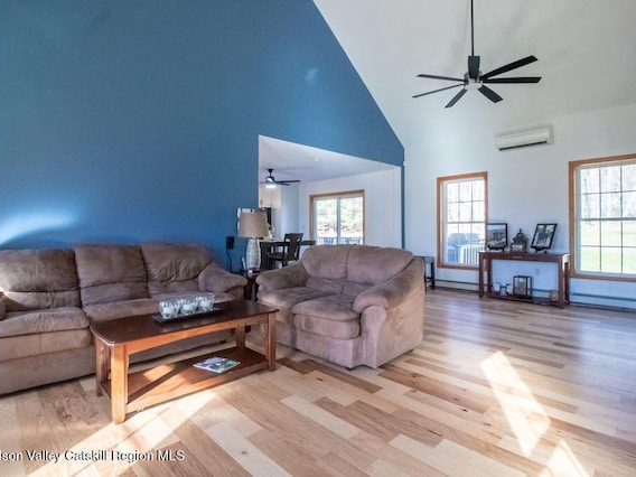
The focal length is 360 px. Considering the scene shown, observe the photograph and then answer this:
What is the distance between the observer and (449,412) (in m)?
2.18

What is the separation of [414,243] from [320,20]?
4.35 m

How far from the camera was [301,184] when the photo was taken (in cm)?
961

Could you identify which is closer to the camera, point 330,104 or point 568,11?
point 568,11

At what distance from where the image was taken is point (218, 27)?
14.7 feet

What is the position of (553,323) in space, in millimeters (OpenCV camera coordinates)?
(2837, 1017, 4210)

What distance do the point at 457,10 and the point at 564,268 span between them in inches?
153

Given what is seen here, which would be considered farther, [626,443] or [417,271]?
[417,271]

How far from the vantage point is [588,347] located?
3.30m

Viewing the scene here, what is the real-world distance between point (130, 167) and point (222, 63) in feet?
5.77

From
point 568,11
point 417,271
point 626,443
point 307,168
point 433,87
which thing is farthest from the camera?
point 307,168

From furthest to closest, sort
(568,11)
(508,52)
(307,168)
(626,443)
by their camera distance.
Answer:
(307,168)
(508,52)
(568,11)
(626,443)

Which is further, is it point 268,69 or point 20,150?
point 268,69

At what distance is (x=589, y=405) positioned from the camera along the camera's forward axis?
2.22 m

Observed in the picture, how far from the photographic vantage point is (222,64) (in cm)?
455

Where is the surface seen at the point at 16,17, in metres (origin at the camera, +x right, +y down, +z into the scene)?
(-2.64, -1.94, 3.26)

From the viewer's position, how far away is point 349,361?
282 centimetres

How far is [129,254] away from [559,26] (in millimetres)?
5509

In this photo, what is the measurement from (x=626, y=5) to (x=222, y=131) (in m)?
4.79

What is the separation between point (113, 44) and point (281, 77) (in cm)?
210

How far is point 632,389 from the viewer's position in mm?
2442

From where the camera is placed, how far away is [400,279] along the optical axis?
124 inches

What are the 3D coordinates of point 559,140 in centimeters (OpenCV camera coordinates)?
(373, -151, 541)
